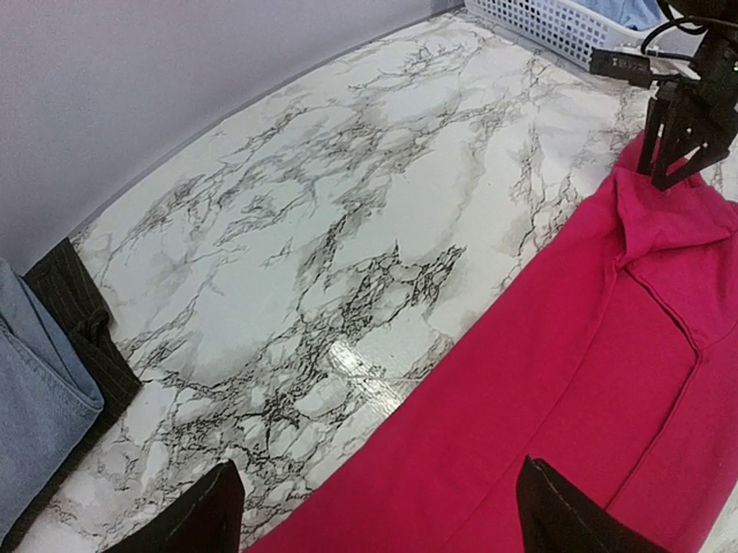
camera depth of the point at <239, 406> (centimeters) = 26
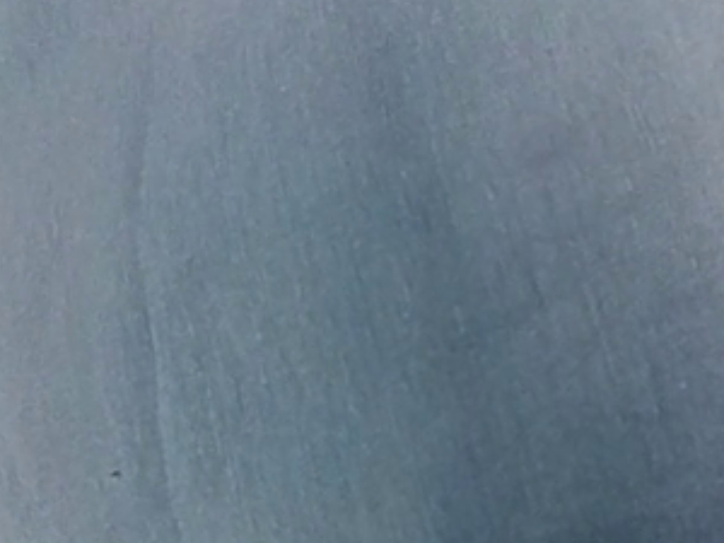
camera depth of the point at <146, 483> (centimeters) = 13
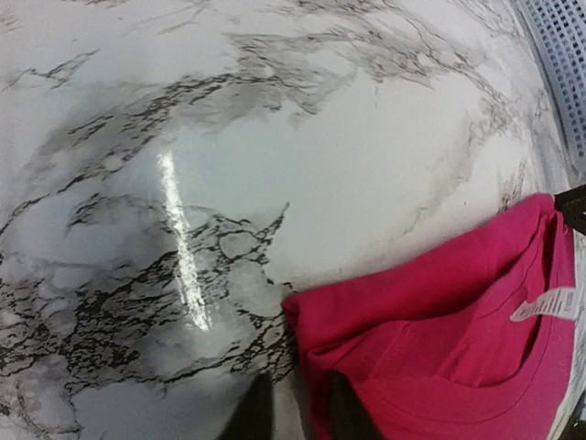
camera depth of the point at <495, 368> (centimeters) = 14
